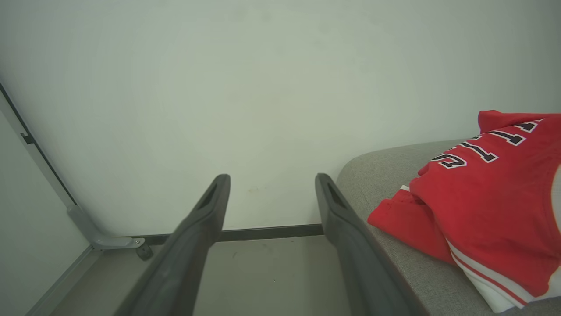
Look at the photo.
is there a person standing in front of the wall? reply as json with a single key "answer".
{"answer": "no"}
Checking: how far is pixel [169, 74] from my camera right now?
0.513 metres
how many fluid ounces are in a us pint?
16 fluid ounces
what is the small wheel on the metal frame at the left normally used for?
it lets the frame roll across the floor so it can be moved easily.
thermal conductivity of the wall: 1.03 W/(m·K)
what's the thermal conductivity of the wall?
1.03 W/(m·K)
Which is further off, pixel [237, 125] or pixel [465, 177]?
pixel [237, 125]
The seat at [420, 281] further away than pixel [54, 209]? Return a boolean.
false
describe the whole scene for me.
two dark gripper fingers reach into view in front of a plain pale wall and a grey floor. on the right, a red piece of clothing with white and black lettering lies on a rounded grey upholstered surface. at the left there's a metal leg or frame with a small wheel near the floor.
